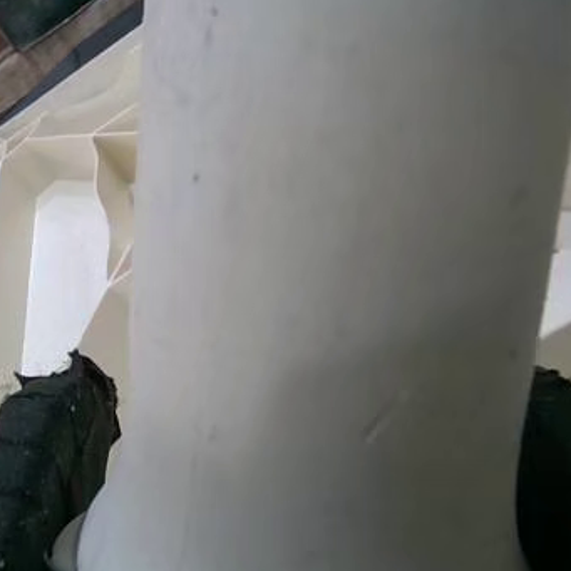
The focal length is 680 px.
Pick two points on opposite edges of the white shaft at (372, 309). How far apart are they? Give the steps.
True size: about 3.5 cm
Edge pixels: (134, 290), (536, 323)
Apparent size = sqrt((536 - 134)^2 + (323 - 290)^2) = 403 px
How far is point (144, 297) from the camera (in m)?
0.06
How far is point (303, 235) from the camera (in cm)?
5.2
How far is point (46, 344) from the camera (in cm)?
28.0
